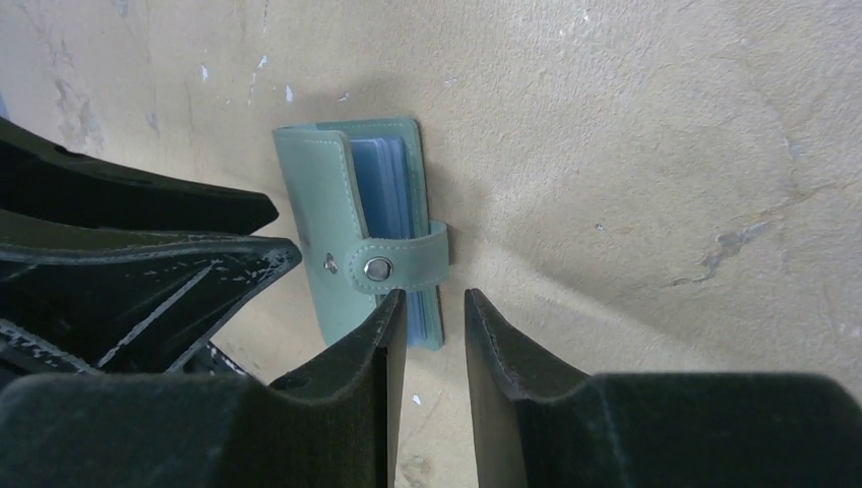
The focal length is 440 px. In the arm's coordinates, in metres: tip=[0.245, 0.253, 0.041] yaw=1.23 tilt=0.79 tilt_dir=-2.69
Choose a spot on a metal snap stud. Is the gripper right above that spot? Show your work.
Metal snap stud: at (378, 266)
Spot straight below the gripper: (484, 264)
Offset right in the picture ≈ -0.022 m
Offset up in the picture ≈ 0.006 m
Picture right, in the arm's axes = (cos(yaw), sin(yaw)) = (cos(1.23), sin(1.23)) = (0.334, 0.942)
Picture up, in the arm's axes = (-sin(yaw), cos(yaw)) = (-0.942, 0.334)
Move = offset right · picture right + offset up · picture up = -0.022 · (0.334, 0.942) + 0.006 · (-0.942, 0.334) = (-0.013, -0.019) m
Target = tip + move = (0.245, 0.253) + (-0.013, -0.019) = (0.232, 0.234) m
Length of the move = √((-0.013)² + (-0.019)²) = 0.023 m
Lined up (within 0.02 m)? 0.023 ≥ 0.02, so no
